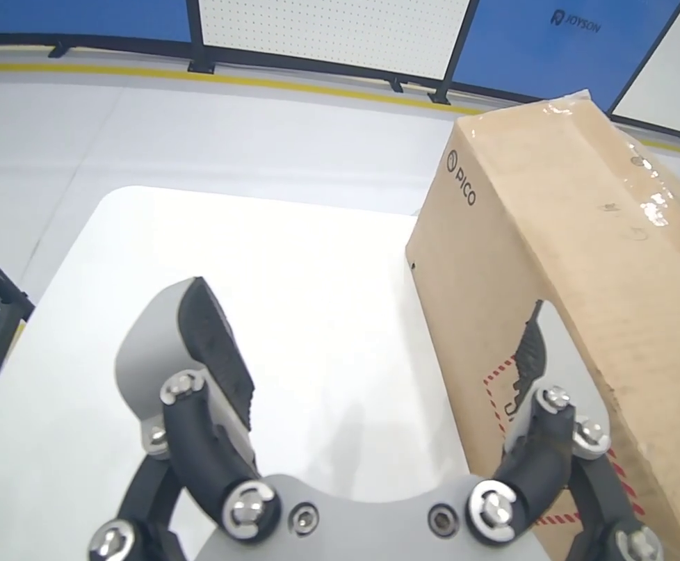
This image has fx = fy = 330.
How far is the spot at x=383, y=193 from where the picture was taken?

~4.8 feet.

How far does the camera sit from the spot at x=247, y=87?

~6.2 feet.

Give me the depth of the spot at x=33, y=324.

~0.9 feet.

